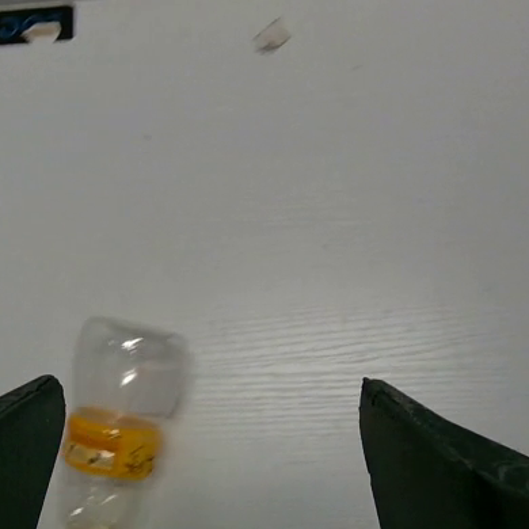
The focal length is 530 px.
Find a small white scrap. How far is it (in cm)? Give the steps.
Location: (269, 35)
Endpoints: (256, 50), (287, 25)
Size in pixels = sqrt((287 - 256)^2 + (50 - 25)^2) = 40 px
Real size ≈ 3.1 cm
Depth = focal length * real size / size in pixels = 530 * 3.1 / 40 = 41.1 cm
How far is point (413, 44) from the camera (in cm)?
39.5
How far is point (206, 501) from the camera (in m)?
0.331
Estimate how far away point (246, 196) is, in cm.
37.5
